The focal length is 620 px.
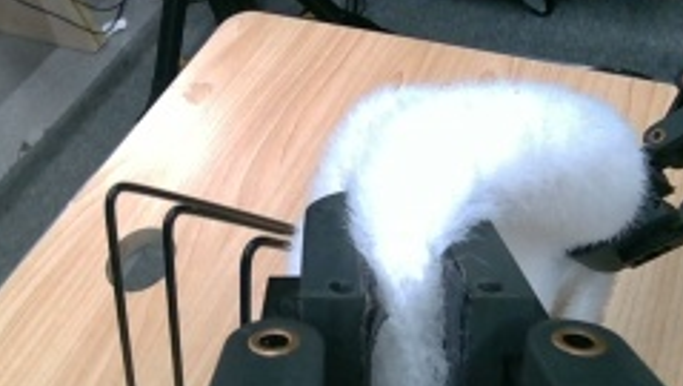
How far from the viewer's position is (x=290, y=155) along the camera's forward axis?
44.1cm

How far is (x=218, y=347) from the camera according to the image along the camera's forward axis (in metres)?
0.362

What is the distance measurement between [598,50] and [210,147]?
41.55 inches

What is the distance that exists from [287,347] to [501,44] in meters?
1.355

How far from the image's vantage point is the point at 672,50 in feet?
4.067

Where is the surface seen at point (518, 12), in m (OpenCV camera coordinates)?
(0.389, -0.396, 1.384)

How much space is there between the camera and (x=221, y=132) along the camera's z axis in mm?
468

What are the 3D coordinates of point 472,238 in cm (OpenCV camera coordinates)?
(2.0, 0.7, 9.5)

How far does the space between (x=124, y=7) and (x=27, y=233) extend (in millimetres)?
699

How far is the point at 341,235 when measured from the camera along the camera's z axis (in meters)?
0.095

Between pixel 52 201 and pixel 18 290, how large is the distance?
95.4cm

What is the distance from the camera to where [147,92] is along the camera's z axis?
1.438 metres

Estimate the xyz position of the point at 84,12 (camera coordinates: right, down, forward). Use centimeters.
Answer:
(-62.8, -43.9, 150.4)

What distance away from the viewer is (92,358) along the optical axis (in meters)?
0.371

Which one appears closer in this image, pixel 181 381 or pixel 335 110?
pixel 181 381

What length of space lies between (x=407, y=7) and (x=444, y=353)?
57.70 inches

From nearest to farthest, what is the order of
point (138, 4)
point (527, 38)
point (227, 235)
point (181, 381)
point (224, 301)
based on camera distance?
point (181, 381)
point (224, 301)
point (227, 235)
point (527, 38)
point (138, 4)

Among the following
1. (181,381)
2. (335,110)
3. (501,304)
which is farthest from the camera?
(335,110)

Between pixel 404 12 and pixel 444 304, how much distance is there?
1447 millimetres

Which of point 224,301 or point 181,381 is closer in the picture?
point 181,381

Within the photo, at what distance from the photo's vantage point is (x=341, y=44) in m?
0.502

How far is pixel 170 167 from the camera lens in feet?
1.495
